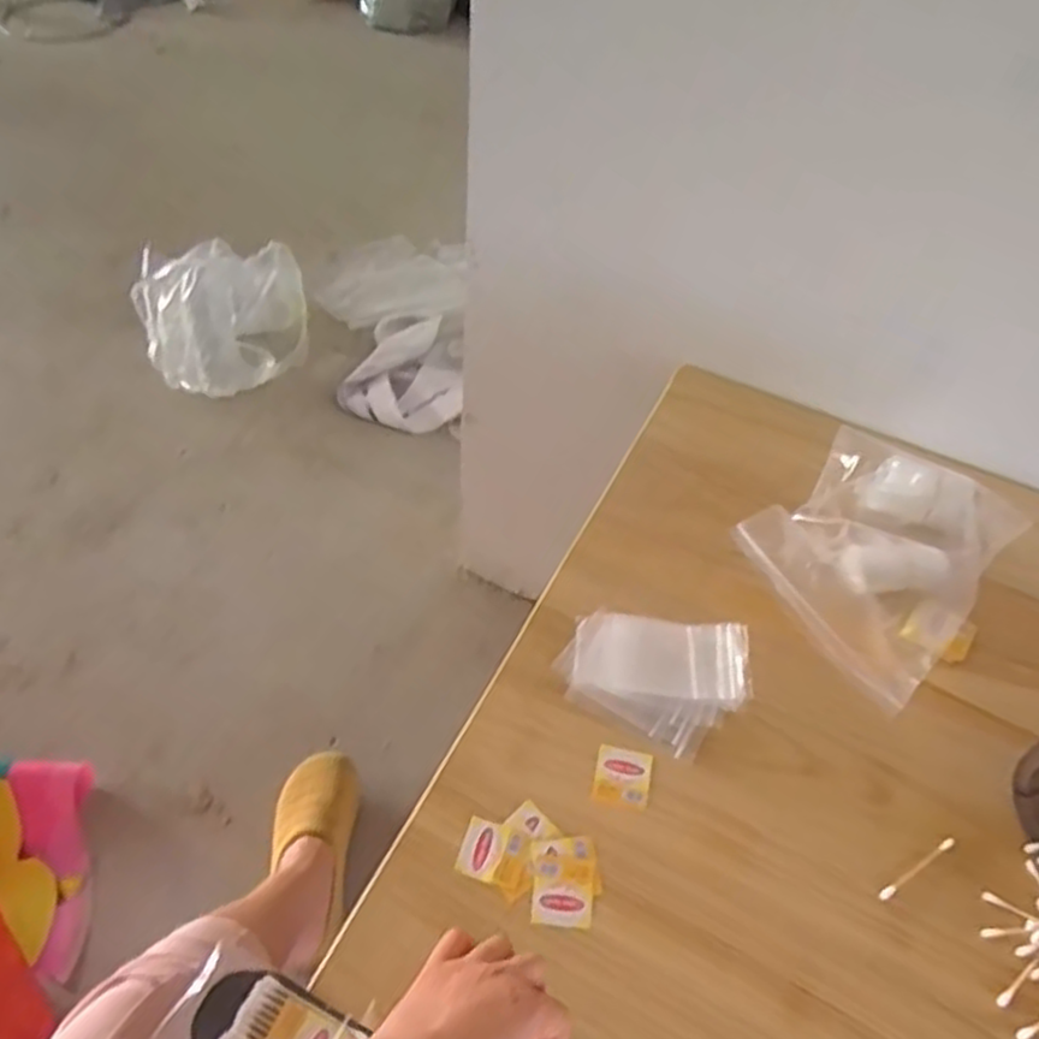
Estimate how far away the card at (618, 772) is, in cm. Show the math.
Endpoints: (594, 771), (651, 782)
Real size ≈ 4.2 cm
Size in the image = sqrt((651 - 594)^2 + (782 - 771)^2) = 58 px
Focal length ≈ 840 px
Depth = focal length * real size / size in the image = 840 * 4.2 / 58 = 60.8 cm
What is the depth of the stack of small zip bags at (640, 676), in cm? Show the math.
Endpoints: (554, 668), (749, 668)
Real size ≈ 15.1 cm
Size in the image = 749 - 554 = 195 px
Depth = focal length * real size / size in the image = 840 * 15.1 / 195 = 65.0 cm
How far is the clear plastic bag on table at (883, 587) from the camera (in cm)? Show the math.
Endpoints: (735, 526), (930, 670)
Real size ≈ 21.0 cm
Size in the image = sqrt((930 - 735)^2 + (670 - 526)^2) = 242 px
Depth = focal length * real size / size in the image = 840 * 21.0 / 242 = 72.9 cm
